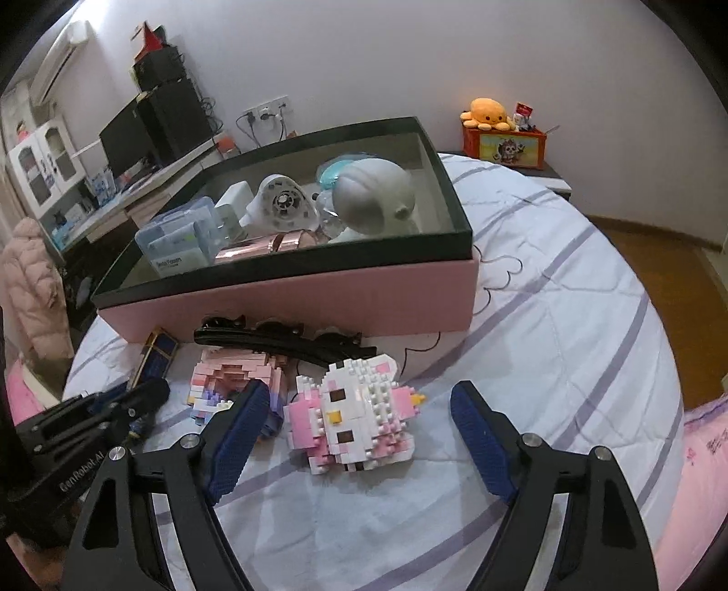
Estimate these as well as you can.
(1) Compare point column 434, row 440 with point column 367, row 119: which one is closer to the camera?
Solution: Point column 434, row 440 is in front.
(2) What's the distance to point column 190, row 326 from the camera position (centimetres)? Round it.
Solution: 16 centimeters from the camera.
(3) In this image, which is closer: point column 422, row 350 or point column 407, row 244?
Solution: point column 407, row 244
